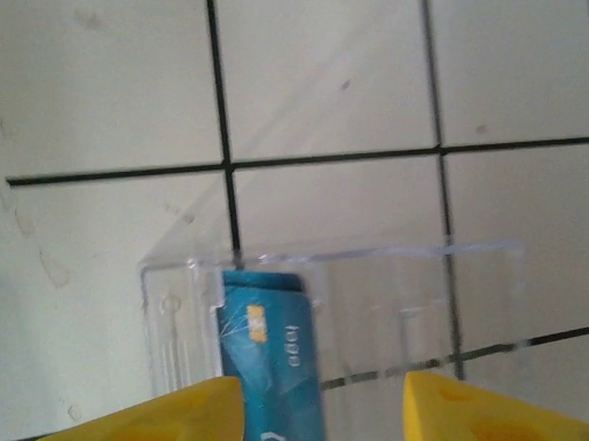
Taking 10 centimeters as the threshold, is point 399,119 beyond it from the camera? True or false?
True
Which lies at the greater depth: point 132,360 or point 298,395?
Point 132,360, it's more distant.
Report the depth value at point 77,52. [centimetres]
It's 18.1 centimeters away.
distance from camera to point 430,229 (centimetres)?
It's 21.0 centimeters away.
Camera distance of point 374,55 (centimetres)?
That's 20.6 centimeters.
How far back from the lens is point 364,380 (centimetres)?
Roughly 20.2 centimeters from the viewpoint.
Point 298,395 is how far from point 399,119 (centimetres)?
I get 13.4 centimeters.
